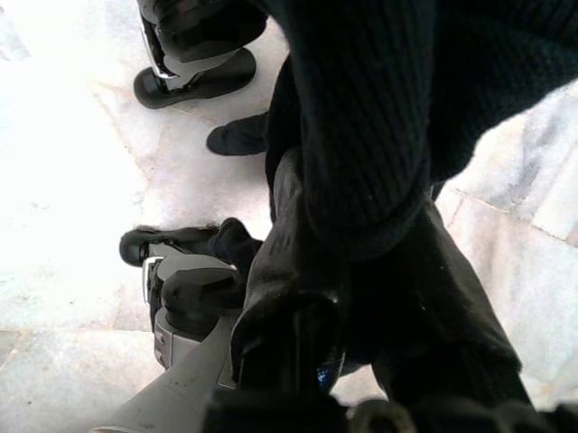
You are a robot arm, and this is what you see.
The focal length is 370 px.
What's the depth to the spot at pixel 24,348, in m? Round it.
The camera is 0.58 meters from the spot at pixel 24,348.
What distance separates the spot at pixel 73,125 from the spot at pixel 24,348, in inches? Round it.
I get 14 inches.
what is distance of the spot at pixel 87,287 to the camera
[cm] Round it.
Close to 59 centimeters.
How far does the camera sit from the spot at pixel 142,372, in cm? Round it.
The depth is 62 centimeters.
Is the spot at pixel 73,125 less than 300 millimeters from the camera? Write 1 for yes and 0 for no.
0
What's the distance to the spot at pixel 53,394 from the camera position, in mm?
About 597 millimeters from the camera.
